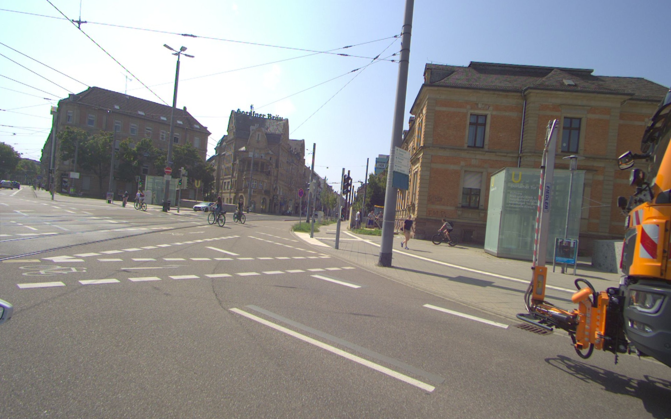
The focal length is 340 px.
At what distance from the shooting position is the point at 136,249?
889 cm

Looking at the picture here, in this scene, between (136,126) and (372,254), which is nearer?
(372,254)

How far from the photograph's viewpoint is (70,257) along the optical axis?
693 centimetres

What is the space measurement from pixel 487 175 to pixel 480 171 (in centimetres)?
56

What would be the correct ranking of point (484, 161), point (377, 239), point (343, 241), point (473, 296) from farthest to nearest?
point (484, 161), point (377, 239), point (343, 241), point (473, 296)

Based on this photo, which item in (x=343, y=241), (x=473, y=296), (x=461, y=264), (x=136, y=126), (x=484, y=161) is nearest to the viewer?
(x=473, y=296)

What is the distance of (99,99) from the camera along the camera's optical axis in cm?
6303

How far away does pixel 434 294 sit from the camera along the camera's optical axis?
792 cm

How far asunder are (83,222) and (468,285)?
49.6 ft

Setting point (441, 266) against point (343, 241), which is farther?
point (343, 241)

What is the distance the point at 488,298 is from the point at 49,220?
53.4 ft

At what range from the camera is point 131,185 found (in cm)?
6630

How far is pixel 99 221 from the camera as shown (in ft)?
51.7

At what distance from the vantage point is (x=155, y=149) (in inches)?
2376

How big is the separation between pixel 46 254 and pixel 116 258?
3.93 feet

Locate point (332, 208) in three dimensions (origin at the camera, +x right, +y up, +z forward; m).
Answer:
(-0.86, 1.76, 61.78)

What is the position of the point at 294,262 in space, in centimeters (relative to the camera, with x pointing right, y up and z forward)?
(-127, -124, 1031)

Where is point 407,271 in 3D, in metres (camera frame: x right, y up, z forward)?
(2.15, -1.55, 10.51)

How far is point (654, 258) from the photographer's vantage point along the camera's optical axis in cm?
295

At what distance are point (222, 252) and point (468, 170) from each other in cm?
2020

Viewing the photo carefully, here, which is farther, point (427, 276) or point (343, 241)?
point (343, 241)

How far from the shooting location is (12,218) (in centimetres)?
1344

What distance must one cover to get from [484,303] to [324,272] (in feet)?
12.8
